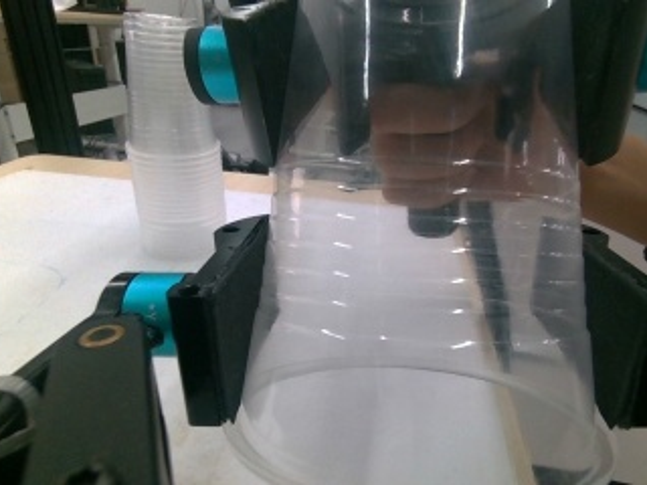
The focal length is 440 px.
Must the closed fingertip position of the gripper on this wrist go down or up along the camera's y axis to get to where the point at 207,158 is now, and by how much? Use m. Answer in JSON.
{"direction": "up", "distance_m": 0.073}

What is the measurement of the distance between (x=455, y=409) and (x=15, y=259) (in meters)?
0.400

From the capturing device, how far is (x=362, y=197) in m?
0.080

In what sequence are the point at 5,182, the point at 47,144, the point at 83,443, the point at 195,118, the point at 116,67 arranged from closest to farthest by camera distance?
the point at 83,443 → the point at 195,118 → the point at 5,182 → the point at 47,144 → the point at 116,67

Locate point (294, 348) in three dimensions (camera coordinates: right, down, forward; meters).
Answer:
(-0.005, 0.019, 0.081)

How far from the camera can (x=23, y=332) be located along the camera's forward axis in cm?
29.3

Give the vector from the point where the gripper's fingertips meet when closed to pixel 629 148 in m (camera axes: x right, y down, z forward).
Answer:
(0.154, -0.061, 0.121)

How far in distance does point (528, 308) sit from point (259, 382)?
0.051 meters

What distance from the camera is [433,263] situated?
77mm

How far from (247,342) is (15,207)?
1.547ft

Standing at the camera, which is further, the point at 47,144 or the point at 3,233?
the point at 47,144

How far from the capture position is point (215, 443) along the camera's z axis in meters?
0.222

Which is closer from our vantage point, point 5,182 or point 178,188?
point 178,188

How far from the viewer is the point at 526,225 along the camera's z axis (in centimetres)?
7.5

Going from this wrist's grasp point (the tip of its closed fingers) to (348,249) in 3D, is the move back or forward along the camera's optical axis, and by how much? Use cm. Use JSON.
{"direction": "back", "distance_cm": 3.2}

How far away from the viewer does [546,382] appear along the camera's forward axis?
0.073 metres

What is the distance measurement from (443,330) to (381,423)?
19 millimetres

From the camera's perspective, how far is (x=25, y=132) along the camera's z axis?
1.856m

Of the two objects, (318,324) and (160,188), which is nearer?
(318,324)

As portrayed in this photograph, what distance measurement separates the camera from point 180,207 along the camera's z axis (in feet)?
1.174

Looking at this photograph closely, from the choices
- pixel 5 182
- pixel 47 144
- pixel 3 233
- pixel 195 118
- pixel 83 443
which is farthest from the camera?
pixel 47 144

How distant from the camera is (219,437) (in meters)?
0.225

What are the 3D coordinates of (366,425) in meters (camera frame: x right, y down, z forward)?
(0.007, 0.031, 0.074)

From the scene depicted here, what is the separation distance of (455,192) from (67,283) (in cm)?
34.4

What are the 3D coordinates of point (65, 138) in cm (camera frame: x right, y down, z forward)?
(-67.3, -27.4, 121.8)

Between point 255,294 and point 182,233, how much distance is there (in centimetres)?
29.4

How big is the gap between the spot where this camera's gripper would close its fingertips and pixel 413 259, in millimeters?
35
